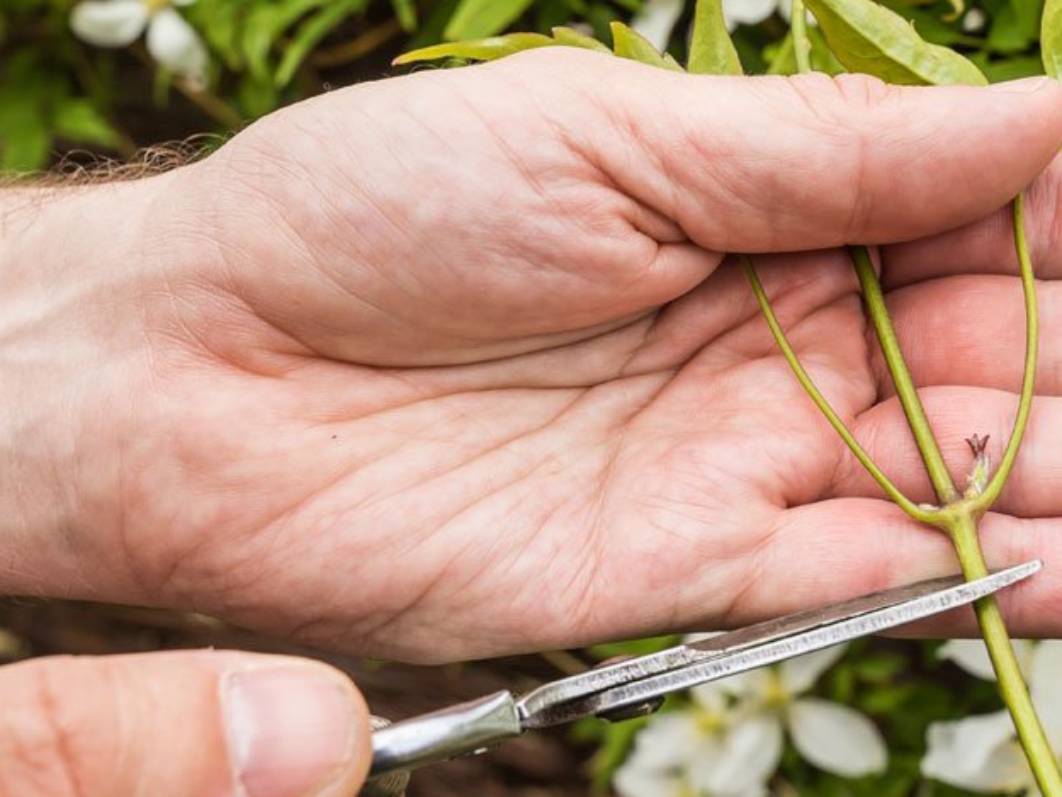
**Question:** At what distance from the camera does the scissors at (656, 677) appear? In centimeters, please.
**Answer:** 29.3

